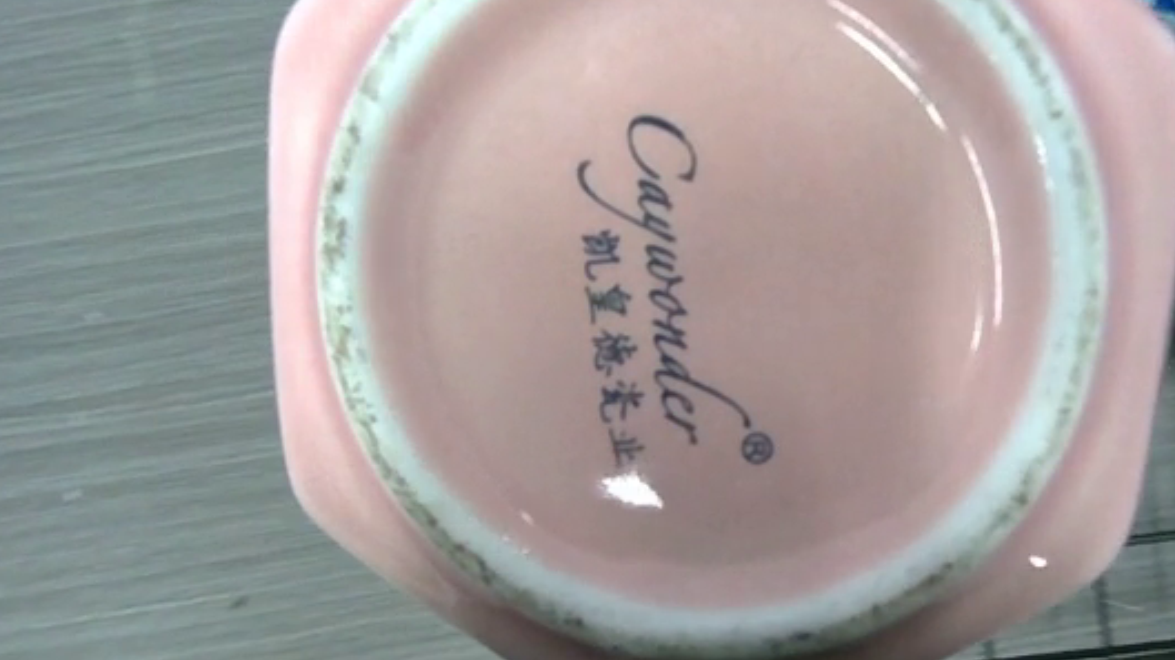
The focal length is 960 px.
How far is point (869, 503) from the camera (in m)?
0.074
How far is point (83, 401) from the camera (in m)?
0.329
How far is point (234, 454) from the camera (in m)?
0.325
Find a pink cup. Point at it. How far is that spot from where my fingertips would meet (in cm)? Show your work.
Where the fingertips would meet: at (712, 593), depth: about 14.9 cm
Pink cup: at (727, 192), depth: about 7.4 cm
Ahead = object depth - fingertip depth = 7.4 - 14.9 = -7.5 cm
Right of the fingertips: about 0.3 cm
Down from the fingertips: about -4.0 cm
Straight-line distance = sqrt(ahead^2 + right^2 + down^2) = sqrt((-7.5)^2 + 0.3^2 + (-4.0)^2) = 8.5 cm
